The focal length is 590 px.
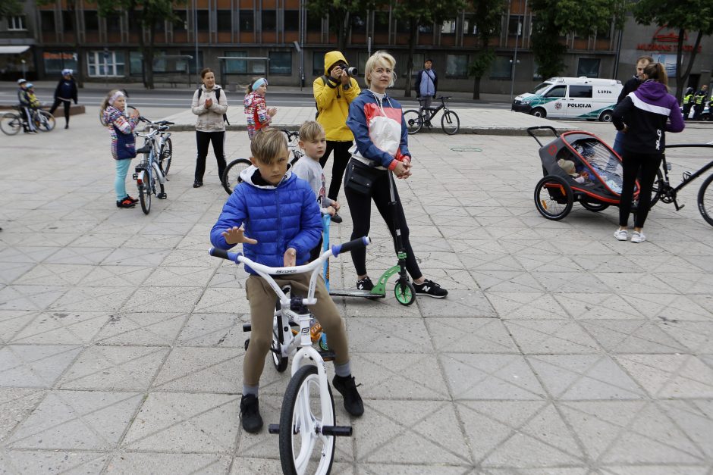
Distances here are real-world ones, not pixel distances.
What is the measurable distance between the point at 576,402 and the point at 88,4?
184 feet

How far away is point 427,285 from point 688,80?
5346cm

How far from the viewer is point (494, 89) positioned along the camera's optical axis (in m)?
50.7

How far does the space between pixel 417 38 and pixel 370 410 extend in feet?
166

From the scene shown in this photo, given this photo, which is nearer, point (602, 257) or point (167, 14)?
point (602, 257)

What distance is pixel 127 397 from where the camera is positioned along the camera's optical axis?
354 cm

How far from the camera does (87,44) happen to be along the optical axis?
2020 inches

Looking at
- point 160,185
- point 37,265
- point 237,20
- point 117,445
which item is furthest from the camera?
point 237,20

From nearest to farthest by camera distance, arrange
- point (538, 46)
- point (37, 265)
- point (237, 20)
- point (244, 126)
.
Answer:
point (37, 265)
point (244, 126)
point (538, 46)
point (237, 20)

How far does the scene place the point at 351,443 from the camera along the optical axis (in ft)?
10.4

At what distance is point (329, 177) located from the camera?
34.8ft

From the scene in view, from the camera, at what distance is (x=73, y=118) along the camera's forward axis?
20.1 meters

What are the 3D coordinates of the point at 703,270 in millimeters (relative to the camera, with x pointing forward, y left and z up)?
(5957, -3475, -334)

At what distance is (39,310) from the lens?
4746 millimetres

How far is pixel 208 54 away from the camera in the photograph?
2024 inches

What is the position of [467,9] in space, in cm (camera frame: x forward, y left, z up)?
(4266, -797, 1637)

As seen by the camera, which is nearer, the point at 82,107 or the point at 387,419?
the point at 387,419

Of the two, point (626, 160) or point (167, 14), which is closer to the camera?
point (626, 160)

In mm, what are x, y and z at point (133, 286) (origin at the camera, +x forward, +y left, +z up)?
(5305, 1992, -440)

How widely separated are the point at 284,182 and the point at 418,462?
5.34 ft

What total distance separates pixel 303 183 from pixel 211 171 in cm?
785

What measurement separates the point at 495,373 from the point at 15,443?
2808mm

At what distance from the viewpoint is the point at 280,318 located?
343 cm
